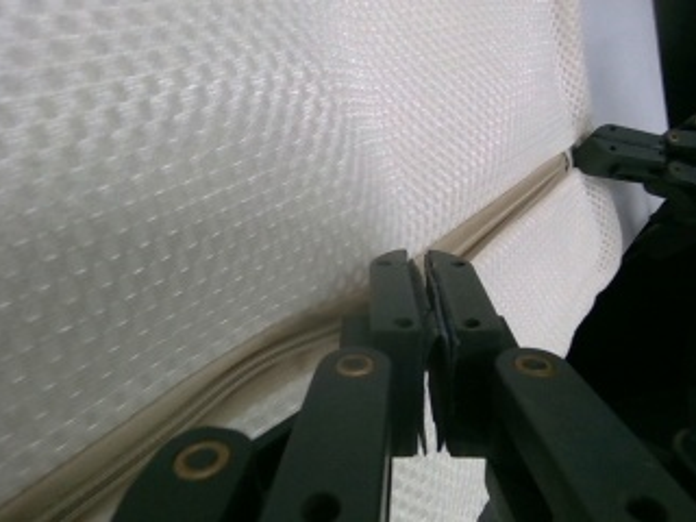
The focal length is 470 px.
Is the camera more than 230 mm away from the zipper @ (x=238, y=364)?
no

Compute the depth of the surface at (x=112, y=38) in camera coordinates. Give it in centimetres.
about 9.6 cm

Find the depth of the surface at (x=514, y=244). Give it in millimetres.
about 204 mm

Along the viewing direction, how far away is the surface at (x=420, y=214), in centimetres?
about 16.6 cm

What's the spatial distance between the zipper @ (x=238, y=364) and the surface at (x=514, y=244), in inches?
about 5.8 in

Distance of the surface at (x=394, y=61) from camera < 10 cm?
no

